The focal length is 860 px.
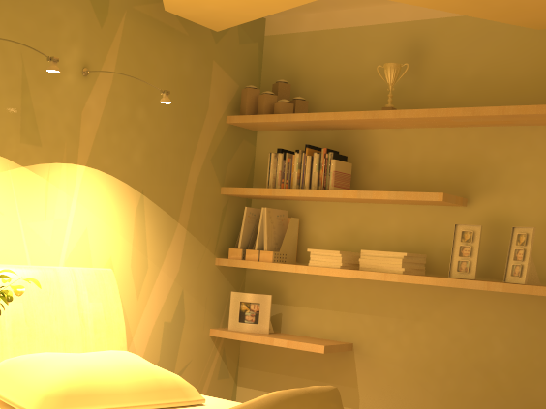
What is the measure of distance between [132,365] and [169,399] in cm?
20

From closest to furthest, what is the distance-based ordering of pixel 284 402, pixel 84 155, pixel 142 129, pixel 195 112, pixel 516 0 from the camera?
pixel 284 402, pixel 516 0, pixel 84 155, pixel 142 129, pixel 195 112

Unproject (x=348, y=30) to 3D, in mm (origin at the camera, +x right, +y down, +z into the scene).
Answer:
(411, -955, 4811)

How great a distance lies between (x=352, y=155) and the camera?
4.72 m

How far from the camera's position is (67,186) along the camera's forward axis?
12.8ft

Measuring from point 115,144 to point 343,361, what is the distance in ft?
5.53

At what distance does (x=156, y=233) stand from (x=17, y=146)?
0.97 m

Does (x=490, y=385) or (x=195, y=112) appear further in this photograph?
(x=195, y=112)

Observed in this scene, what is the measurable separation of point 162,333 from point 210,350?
1.43 feet

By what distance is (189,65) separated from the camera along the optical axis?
15.0 feet

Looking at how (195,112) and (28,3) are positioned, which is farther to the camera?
(195,112)

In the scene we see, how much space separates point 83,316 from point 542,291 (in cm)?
203

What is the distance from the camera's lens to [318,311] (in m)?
4.75

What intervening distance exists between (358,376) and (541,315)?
1.04m

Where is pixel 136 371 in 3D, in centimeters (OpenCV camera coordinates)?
(-54, 66, 333)

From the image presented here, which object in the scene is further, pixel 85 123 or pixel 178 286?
pixel 178 286

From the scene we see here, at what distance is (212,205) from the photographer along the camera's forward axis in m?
4.77

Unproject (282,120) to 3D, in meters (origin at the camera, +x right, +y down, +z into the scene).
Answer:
(0.05, -0.45, 4.64)

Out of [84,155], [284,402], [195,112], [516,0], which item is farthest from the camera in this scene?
[195,112]

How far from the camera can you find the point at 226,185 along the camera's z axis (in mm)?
4871

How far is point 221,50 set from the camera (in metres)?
4.80

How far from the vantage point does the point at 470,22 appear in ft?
14.5

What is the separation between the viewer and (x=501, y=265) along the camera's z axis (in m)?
4.19
